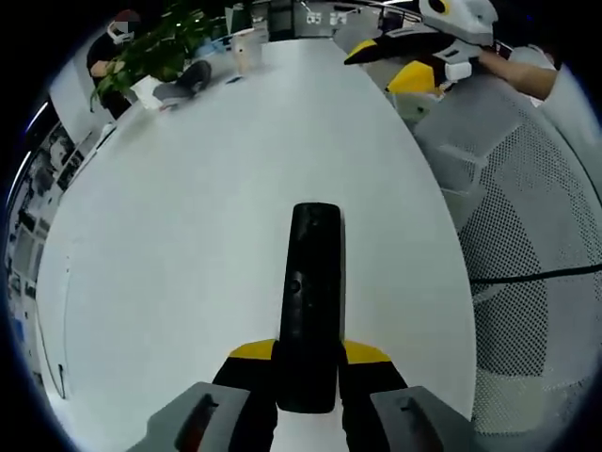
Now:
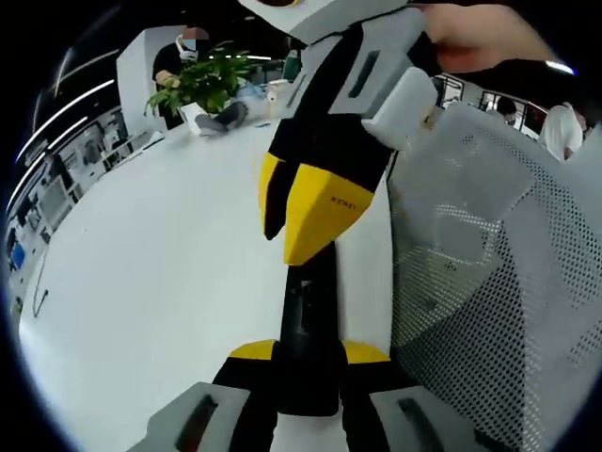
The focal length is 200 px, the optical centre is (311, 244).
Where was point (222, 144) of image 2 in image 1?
[191, 111]
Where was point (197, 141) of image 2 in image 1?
[158, 117]
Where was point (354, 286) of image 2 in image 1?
[434, 254]
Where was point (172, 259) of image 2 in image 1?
[210, 277]
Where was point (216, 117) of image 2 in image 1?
[177, 82]
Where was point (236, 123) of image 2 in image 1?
[202, 84]
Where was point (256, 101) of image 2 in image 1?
[218, 56]
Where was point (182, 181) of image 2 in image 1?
[163, 166]
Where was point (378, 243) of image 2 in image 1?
[435, 204]
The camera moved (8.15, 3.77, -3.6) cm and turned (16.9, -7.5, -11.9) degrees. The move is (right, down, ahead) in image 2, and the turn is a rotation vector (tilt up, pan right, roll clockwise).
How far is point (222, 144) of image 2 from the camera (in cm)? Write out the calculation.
Match in image 1: (191, 111)
Lens distortion: too large to triangulate
Depth ≈ 42.1 cm
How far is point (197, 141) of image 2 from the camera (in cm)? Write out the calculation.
Match in image 1: (158, 117)
Lens distortion: too large to triangulate
Depth ≈ 47.9 cm
